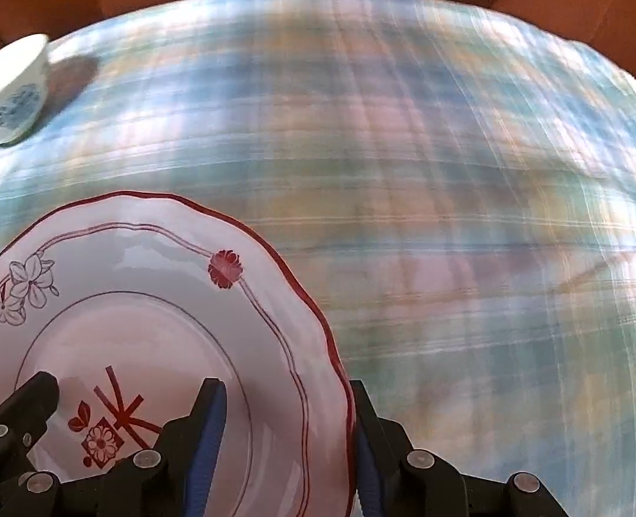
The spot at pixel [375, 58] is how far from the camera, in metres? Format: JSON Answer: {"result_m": 0.288}
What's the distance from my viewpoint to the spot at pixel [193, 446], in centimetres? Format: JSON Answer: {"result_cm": 7.6}
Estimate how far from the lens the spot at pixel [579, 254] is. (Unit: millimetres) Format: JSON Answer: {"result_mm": 207}
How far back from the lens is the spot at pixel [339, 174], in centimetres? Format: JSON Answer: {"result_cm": 22.1}
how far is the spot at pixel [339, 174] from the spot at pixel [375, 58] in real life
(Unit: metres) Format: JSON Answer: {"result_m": 0.150}
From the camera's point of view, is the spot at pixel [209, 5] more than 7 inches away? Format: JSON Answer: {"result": true}
